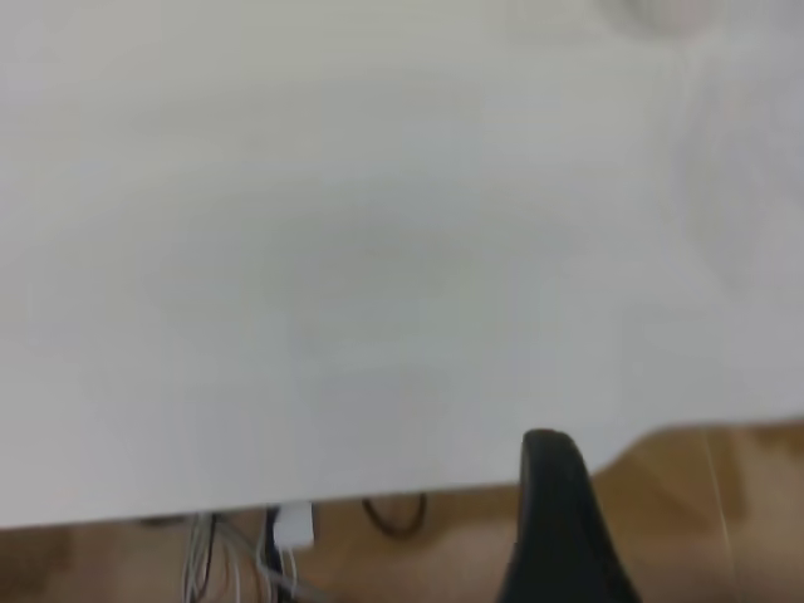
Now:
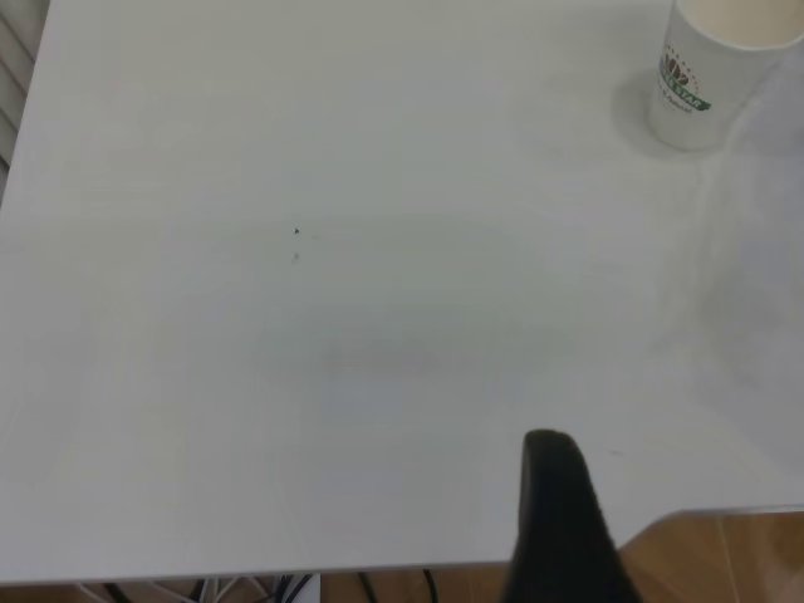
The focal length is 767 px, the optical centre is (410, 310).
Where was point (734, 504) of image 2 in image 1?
[715, 412]
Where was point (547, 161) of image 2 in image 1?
[520, 54]
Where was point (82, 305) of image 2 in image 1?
[29, 237]
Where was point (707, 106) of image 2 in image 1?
out of view
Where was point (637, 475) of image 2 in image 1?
[618, 388]
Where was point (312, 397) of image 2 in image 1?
[283, 325]
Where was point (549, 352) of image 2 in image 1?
[527, 265]
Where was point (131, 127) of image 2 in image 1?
[62, 33]
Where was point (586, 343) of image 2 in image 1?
[565, 254]
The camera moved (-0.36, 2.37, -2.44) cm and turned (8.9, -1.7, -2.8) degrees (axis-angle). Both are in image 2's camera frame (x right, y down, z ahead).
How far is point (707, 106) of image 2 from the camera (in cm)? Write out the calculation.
Same point in image 1: out of view, so can't triangulate
Estimated depth ≈ 51.1 cm
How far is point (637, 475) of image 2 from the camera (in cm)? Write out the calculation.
Same point in image 1: (618, 388)
Lens distortion: small
Without the rotation = (618, 388) rotated by (-8.9, 1.7, 2.8) degrees = (642, 524)
Shift in y = 524 - 475 = 49 px
Pixels from centre = 524 - 310 = 214 px
Depth = (focal length * move down - pixels from centre * move ahead) / shift = (767 * 2.37 - 214 * (-2.44)) / 49 = (1817.79 - (-522.16)) / 49 = 2339.95 / 49 = 47.8 cm
